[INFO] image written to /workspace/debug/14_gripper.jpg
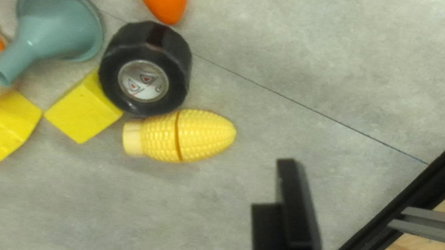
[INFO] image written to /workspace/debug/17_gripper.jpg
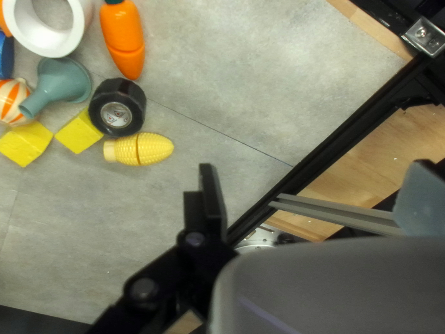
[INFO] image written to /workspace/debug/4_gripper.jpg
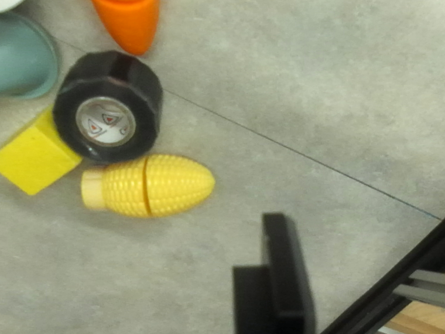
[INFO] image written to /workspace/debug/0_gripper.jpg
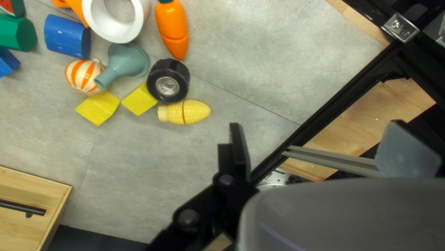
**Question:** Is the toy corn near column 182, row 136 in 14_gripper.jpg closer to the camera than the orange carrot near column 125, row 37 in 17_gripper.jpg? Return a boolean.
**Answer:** false

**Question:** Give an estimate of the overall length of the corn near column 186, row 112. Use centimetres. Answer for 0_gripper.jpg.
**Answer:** ~8.1 centimeters

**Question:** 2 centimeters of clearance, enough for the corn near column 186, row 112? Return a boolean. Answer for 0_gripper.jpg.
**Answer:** false

